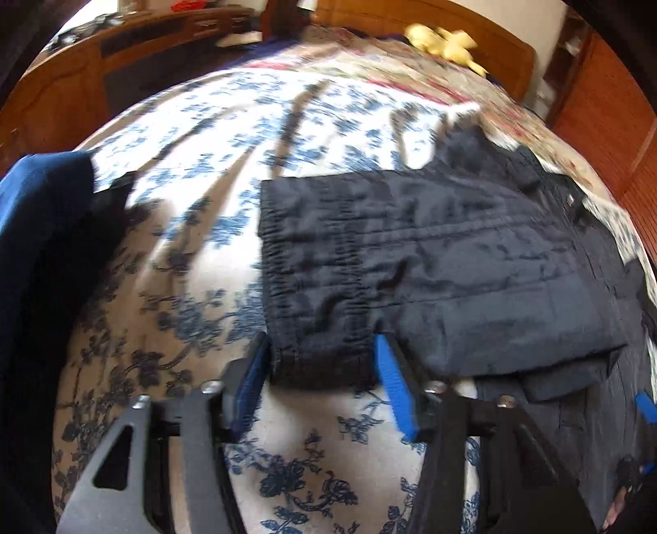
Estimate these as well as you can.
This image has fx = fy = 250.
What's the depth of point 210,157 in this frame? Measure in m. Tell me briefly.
Looking through the camera, point 210,157 is about 0.19 m away.
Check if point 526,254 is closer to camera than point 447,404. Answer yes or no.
no
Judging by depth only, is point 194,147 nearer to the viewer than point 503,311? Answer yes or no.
no
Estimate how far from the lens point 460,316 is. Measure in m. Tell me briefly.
In camera coordinates, point 460,316 has a depth of 0.11 m.
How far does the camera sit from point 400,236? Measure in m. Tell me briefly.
Looking through the camera, point 400,236 is about 0.13 m away.
